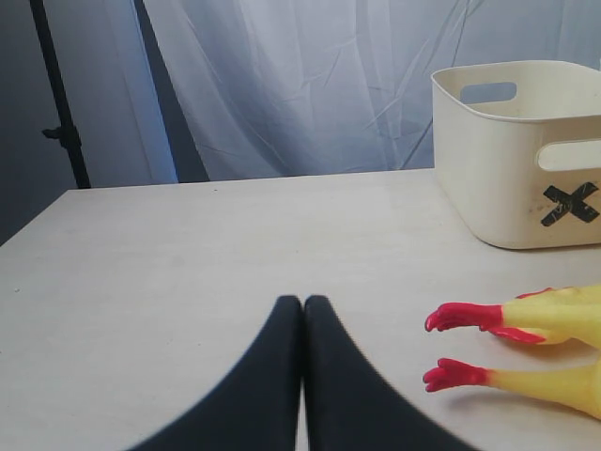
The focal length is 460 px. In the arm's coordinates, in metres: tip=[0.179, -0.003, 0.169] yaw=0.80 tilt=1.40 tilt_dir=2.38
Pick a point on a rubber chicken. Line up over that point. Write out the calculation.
Rubber chicken: pixel (547, 317)
Where the gripper would land: below the image
Error right in the image ≈ 0.176 m
Error up in the image ≈ 0.179 m
Image right, in the arm's axes = (cos(yaw), sin(yaw)) = (cos(0.80), sin(0.80)) = (0.697, 0.717)
Image up, in the arm's axes = (-sin(yaw), cos(yaw)) = (-0.717, 0.697)
Move = error right · image right + error up · image up = 0.176 · (0.697, 0.717) + 0.179 · (-0.717, 0.697) = (-0.006, 0.251) m
Goal = tip + move = (0.179, -0.003) + (-0.006, 0.251) = (0.173, 0.248) m
Distance to move = √((-0.006)² + 0.251²) = 0.251 m
Lined up before moving (within 0.02 m)? 0.251 ≥ 0.02, so no
